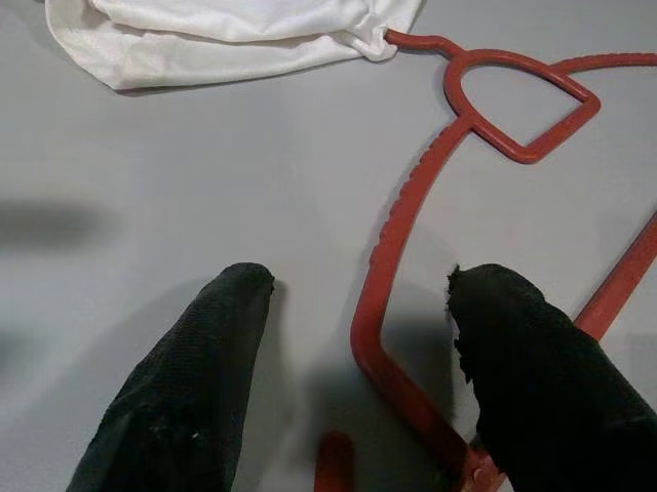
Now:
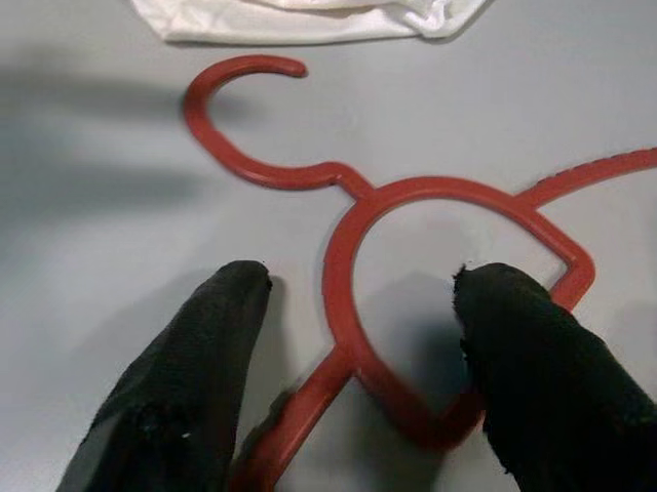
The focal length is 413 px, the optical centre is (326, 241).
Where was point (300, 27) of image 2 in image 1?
[254, 60]
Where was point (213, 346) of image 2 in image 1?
on the gripper
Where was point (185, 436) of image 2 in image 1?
on the gripper
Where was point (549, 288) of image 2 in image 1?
hidden
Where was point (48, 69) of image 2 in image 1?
out of view
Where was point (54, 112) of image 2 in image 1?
out of view
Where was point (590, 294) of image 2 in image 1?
hidden
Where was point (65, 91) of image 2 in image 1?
out of view
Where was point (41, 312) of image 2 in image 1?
out of view
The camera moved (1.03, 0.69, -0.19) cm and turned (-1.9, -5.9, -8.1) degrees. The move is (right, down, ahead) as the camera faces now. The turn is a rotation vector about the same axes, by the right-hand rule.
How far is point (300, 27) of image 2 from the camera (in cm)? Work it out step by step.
In image 1: (254, 60)
Lens distortion: small
Corrected for the turn = (254, 60) rotated by (1.9, 5.9, 8.1) degrees = (323, 40)
Shift in x = 323 - 300 = 23 px
Pixels from centre = 323 - 326 = -3 px
Depth = (focal length * move right - pixels from centre * move ahead) / shift = (413 * 1.03 - (-3) * (-0.19)) / 23 = (425.39 - 0.57) / 23 = 424.82 / 23 = 18.5 cm
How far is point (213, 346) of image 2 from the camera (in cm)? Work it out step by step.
In image 1: it moves with the camera, so can't triangulate
Depth ~ 6.9 cm
